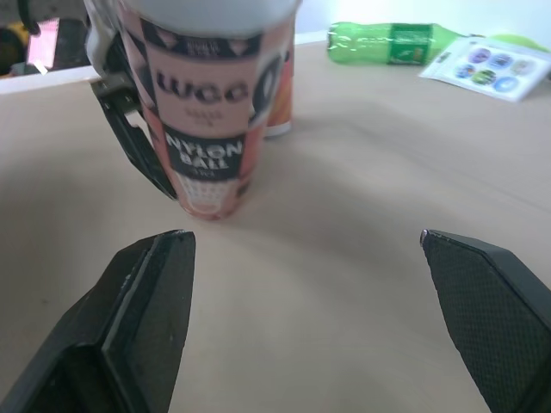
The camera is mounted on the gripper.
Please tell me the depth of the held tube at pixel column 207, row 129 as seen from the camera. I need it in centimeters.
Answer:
About 14.9 centimeters from the camera.
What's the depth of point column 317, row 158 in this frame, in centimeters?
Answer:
29.6 centimeters, roughly.
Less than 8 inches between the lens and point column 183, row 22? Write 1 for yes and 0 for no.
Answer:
1
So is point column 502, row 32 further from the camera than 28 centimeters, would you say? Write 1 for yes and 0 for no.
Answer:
1
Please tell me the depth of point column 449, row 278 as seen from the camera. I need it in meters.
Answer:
Its depth is about 0.087 meters.
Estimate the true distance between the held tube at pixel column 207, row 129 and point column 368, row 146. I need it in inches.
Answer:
Estimated: 7.9 inches.
